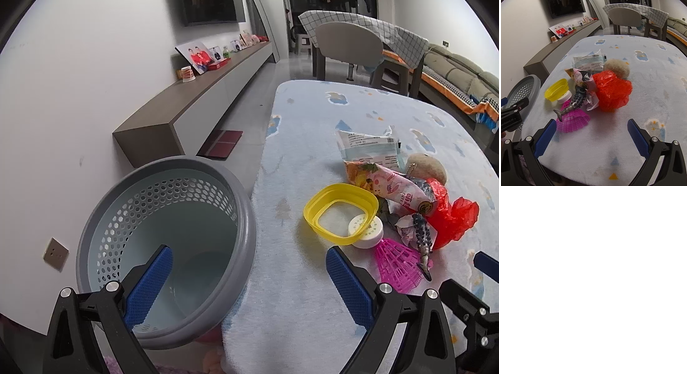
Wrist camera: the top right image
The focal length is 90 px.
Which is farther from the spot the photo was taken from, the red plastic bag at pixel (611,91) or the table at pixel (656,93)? table
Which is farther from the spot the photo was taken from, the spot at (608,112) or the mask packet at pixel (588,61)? mask packet at pixel (588,61)
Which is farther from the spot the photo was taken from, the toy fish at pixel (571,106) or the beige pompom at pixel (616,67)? beige pompom
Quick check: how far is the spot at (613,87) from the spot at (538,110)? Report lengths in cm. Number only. 21.3
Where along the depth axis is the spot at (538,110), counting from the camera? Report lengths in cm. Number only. 21.0
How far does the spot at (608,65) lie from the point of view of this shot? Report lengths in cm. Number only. 18.8
